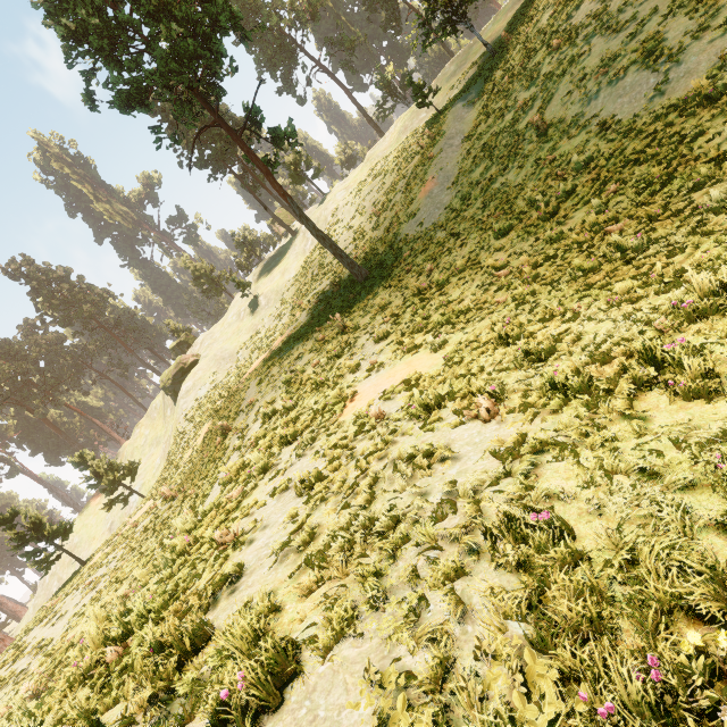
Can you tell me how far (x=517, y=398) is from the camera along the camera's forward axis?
509cm

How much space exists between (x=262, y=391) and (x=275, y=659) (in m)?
13.4

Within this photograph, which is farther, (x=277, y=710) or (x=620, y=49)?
(x=620, y=49)

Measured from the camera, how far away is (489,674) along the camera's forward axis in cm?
208

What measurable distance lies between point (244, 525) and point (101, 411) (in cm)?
8793

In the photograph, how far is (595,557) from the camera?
2469mm

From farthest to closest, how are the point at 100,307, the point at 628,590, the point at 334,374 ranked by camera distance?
the point at 100,307, the point at 334,374, the point at 628,590

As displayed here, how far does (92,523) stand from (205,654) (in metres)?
65.0

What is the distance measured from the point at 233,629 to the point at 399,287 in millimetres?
13889

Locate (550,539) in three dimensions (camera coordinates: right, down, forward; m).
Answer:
(1.32, 1.24, 2.56)

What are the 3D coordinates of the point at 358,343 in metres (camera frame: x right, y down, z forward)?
(-0.18, -0.71, 12.95)

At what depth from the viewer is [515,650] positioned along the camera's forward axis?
2.08m

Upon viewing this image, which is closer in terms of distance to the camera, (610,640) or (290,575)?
(610,640)

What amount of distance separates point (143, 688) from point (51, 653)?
15059 mm

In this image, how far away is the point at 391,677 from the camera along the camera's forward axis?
2.24 meters

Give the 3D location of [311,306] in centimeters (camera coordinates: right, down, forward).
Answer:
(-362, -402, 2547)

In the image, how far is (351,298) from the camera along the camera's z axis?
63.9ft

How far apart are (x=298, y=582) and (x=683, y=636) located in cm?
301

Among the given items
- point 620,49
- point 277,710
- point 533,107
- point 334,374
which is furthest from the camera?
point 533,107

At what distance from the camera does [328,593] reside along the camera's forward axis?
3266 mm

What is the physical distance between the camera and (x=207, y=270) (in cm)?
5559

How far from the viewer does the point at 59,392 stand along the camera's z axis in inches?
2400

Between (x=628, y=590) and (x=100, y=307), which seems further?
(x=100, y=307)
